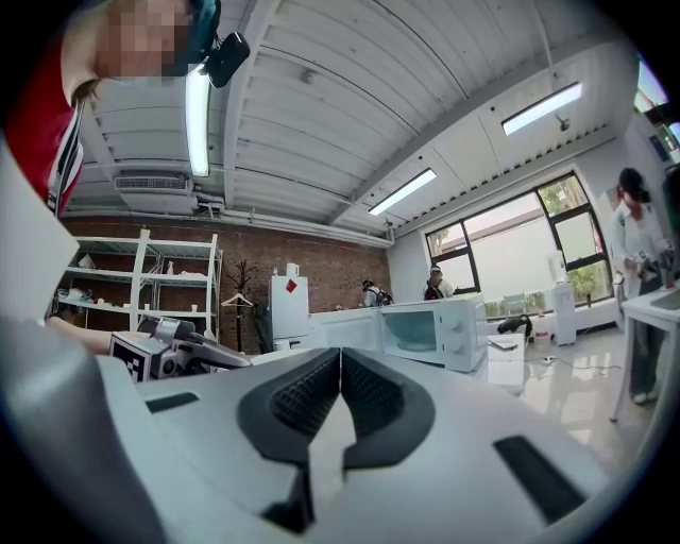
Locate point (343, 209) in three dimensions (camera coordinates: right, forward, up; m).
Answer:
(0.052, 2.754, 1.047)

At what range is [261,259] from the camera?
255.6 cm

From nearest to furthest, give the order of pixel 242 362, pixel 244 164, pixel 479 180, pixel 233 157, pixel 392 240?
pixel 242 362 → pixel 233 157 → pixel 244 164 → pixel 479 180 → pixel 392 240

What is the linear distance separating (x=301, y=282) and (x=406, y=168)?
2.230m

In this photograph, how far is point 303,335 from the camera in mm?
2021

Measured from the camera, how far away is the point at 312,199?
2.612m

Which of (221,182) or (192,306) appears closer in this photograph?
(192,306)

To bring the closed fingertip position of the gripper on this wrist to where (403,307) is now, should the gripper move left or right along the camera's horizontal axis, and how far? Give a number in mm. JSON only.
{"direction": "right", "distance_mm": 264}

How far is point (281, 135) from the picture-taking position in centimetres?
141.6

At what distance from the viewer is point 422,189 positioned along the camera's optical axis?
2473 mm

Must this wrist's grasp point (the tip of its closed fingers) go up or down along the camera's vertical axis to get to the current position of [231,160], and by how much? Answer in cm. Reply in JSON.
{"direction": "up", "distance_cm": 126.5}

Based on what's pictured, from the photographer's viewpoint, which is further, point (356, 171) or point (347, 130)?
point (356, 171)

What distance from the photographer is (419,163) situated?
1.898 meters

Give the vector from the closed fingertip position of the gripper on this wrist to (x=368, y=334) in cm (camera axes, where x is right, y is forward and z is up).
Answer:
(13.1, 58.5, -24.4)

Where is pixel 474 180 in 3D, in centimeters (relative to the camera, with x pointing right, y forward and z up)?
(232.6, 210.5, 154.5)

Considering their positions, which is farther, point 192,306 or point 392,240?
point 392,240

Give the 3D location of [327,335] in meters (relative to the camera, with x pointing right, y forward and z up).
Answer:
(-0.052, 0.613, -0.266)

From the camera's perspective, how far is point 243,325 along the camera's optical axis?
2.177 m

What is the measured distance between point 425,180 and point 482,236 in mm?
1873

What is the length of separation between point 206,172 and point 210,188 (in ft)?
2.965

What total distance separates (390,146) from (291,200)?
1.751m

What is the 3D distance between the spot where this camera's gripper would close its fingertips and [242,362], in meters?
0.164

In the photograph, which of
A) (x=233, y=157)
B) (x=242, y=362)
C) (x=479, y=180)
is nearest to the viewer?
(x=242, y=362)

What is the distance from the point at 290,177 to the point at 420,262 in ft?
10.143

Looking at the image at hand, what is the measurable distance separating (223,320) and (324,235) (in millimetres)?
2318

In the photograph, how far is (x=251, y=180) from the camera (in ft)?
6.540

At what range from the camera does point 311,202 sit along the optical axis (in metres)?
2.687
